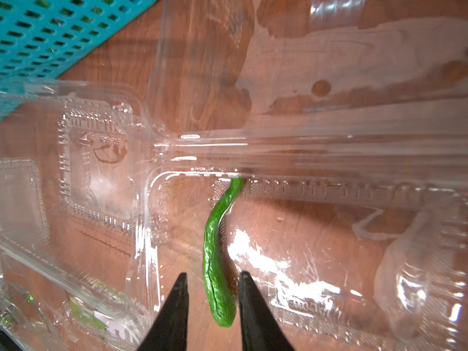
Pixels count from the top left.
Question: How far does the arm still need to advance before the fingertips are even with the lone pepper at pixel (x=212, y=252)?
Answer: 0.042 m

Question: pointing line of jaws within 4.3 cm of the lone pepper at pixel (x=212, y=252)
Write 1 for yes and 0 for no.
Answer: 1

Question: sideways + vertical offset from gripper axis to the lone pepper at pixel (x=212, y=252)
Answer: left: 0.006 m; down: 0.024 m

